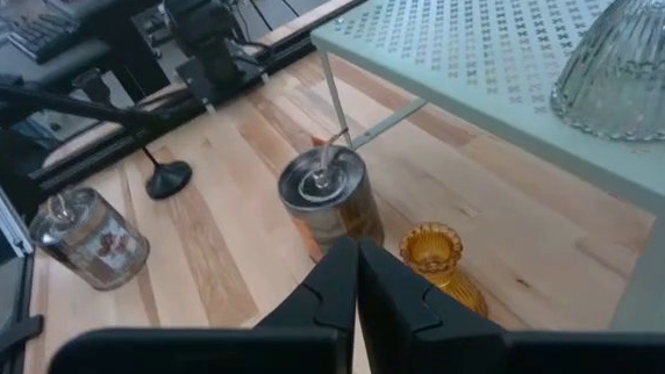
**Question:** Which is nearer to us in this shot, point [292, 198] or point [408, 181]?
**Answer:** point [292, 198]

**Question:** Which is nearer to us in this shot, point [408, 180] or point [619, 172]?
**Answer:** point [619, 172]

**Question:** Which is nearer to us in this shot, point [278, 150] or point [505, 243]?
**Answer:** point [505, 243]

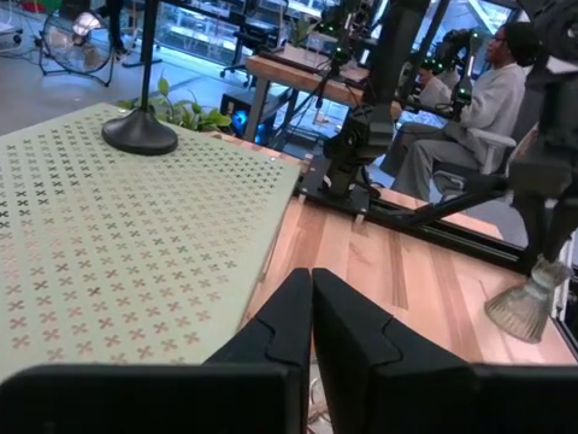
**Question:** Which is nearer to us in this shot, point [385, 123] or point [481, 107]?
**Answer:** point [385, 123]

**Question:** Which is nearer to us in this shot, point [497, 150] or point [3, 295]?
**Answer:** point [3, 295]

**Question:** Which is nearer to us in this shot, point [178, 306] or point [224, 48]?
**Answer:** point [178, 306]

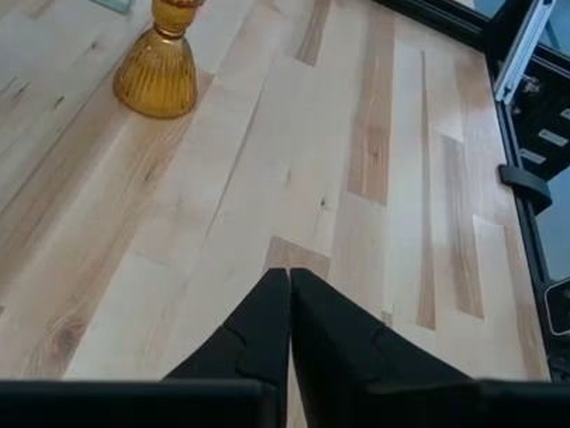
**Question:** Which is nearer to us in this shot, point [290, 144] or point [380, 317]?
**Answer:** point [380, 317]

**Question:** Which is nearer to us in this shot, point [449, 3] or point [258, 311]?
**Answer:** point [258, 311]

**Question:** Which is nearer to us in this shot, point [62, 196] or point [239, 218]?
**Answer:** point [62, 196]

